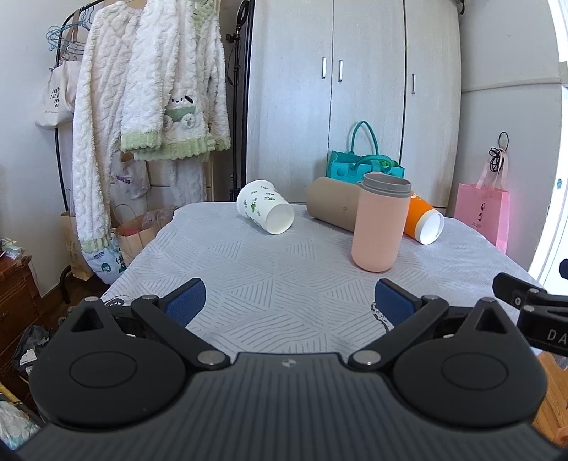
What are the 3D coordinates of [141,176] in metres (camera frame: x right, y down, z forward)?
(-0.721, -0.212, 1.160)

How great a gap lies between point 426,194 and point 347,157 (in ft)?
1.628

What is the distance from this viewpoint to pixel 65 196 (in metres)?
1.005

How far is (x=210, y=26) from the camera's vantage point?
0.781 metres

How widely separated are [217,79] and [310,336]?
98.4 cm

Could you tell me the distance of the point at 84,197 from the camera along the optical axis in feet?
2.224

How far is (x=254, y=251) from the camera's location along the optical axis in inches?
13.70

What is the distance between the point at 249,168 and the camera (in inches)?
43.25

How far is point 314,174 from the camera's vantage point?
112.5cm

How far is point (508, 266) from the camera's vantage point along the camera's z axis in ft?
1.052

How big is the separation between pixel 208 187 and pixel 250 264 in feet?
3.262

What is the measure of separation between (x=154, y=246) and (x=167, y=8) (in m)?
0.683

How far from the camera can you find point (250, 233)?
39.9cm

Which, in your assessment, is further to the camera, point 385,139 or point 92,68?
point 385,139

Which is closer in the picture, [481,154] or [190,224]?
[190,224]

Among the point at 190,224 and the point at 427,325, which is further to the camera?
the point at 190,224

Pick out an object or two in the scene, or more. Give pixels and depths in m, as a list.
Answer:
- table (248, 269): 0.307 m
- orange cup (424, 220): 0.374 m
- pink cup (379, 223): 0.284 m
- tan cup (332, 207): 0.416 m

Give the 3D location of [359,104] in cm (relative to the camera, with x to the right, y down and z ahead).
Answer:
(31.1, -49.4, 103.0)
